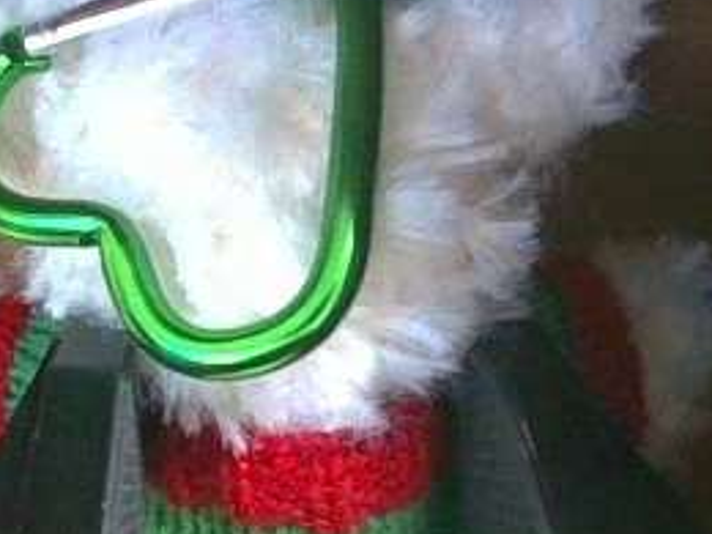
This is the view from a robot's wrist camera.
### 6 inches — is the green heart-shaped carabiner at (173,165) closer than that to the camera? Answer in JSON.
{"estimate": true}

### Under 7 inches from the camera, the surface at (543,436)? Answer in JSON.
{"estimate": true}

### does the camera sit more than 8 inches from the surface at (551,269)
Answer in JSON.
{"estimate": false}

